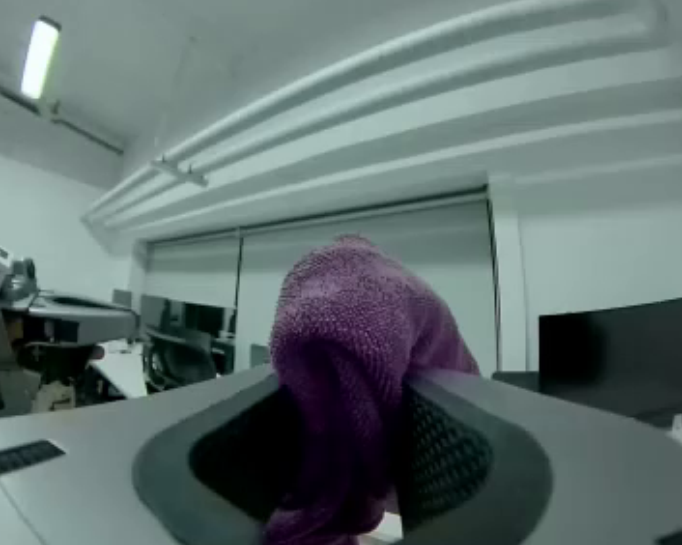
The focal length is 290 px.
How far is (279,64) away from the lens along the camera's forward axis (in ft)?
5.625

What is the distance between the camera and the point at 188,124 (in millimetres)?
2252

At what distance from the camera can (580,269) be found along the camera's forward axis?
34.78 inches

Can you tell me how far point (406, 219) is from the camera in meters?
1.452

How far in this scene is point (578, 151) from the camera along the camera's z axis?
876mm

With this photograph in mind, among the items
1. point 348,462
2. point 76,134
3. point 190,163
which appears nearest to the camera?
point 348,462

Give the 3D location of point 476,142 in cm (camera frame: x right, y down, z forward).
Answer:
(59.1, -54.7, 110.4)

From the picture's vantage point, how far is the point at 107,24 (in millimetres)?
1464

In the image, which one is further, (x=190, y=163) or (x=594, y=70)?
(x=190, y=163)

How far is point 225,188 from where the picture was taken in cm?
182.8

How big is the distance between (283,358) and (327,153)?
1423 millimetres

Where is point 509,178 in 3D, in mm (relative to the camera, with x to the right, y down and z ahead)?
(672, -351, 1019)

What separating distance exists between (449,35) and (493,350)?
1.222m

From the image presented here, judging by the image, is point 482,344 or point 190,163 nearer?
point 482,344

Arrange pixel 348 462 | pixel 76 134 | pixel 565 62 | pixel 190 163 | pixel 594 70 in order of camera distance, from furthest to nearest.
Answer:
pixel 76 134 → pixel 190 163 → pixel 594 70 → pixel 565 62 → pixel 348 462

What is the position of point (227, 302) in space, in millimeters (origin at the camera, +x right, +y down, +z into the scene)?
(-844, 239, 2126)

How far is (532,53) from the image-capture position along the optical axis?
0.650 m

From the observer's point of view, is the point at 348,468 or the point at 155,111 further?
the point at 155,111

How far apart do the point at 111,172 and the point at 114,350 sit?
8.010 ft

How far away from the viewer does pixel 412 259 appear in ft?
4.670

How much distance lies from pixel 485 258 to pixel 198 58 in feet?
8.802

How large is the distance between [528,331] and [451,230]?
57.4 centimetres

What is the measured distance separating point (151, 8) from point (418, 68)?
2.110 metres
